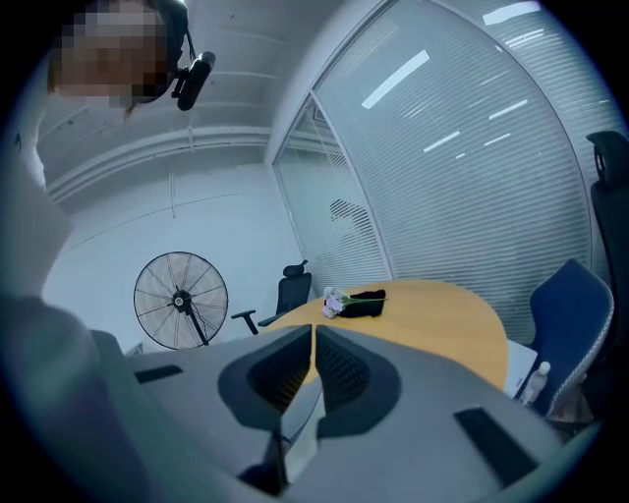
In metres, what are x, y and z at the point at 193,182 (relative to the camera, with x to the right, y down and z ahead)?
(-1.645, -0.899, 1.531)

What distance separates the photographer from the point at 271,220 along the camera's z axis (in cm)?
188.8

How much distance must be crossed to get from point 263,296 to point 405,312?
1550 millimetres

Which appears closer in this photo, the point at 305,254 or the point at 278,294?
the point at 278,294

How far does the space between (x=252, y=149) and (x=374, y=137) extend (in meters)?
2.117

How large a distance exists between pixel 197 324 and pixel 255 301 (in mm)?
710

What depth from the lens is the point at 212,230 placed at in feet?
5.114

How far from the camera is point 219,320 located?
1.031 m

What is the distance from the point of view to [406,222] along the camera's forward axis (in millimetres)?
738

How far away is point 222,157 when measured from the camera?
69.86 inches

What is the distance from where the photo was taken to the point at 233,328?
4.717 feet

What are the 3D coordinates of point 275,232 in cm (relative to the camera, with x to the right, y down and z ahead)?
(-52.8, -22.2, 187.4)

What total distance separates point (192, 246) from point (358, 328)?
1.877m

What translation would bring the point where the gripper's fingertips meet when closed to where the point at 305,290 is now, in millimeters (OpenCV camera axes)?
(-95, 327, 1227)

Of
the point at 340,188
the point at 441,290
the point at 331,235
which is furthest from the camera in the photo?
the point at 331,235

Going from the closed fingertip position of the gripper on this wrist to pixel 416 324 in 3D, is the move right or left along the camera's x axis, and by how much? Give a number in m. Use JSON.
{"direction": "right", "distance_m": 0.335}

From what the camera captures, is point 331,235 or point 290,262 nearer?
point 331,235

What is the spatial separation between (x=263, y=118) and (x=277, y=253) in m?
2.050

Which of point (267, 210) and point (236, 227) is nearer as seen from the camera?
point (236, 227)

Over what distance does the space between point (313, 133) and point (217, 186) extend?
4.664 feet

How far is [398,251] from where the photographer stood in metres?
0.822

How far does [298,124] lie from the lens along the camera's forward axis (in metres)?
1.231

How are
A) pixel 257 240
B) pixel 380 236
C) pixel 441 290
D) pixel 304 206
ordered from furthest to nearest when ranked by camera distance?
pixel 257 240 → pixel 304 206 → pixel 380 236 → pixel 441 290

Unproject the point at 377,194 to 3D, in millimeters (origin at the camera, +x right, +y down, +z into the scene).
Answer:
(378, -339, 834)

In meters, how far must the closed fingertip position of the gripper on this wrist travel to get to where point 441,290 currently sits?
0.704

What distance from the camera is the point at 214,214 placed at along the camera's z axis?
1599 mm

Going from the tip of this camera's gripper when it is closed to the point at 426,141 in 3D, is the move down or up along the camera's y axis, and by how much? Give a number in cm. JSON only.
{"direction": "up", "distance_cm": 57.2}
